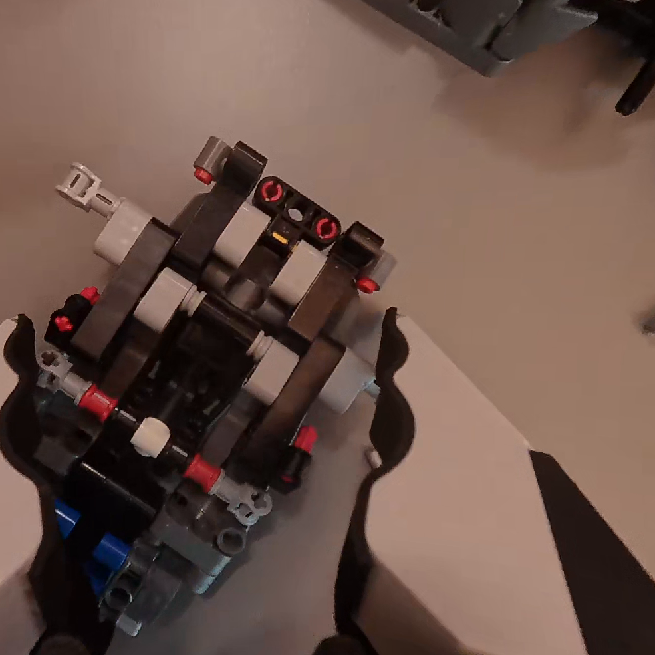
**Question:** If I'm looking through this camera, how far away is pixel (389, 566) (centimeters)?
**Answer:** Roughly 7.1cm.

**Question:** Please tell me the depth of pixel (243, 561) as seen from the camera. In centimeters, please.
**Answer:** Roughly 15.5cm.

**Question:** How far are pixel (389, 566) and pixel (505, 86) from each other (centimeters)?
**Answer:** Roughly 14.3cm.

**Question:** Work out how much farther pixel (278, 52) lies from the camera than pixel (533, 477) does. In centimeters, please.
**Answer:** Roughly 7.0cm.

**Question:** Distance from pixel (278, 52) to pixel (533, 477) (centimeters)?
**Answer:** Roughly 13.2cm.

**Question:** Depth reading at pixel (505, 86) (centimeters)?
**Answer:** Roughly 16.9cm.

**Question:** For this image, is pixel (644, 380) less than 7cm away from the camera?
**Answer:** No.

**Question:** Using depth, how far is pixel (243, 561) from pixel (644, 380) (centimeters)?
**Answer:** Roughly 12.4cm.

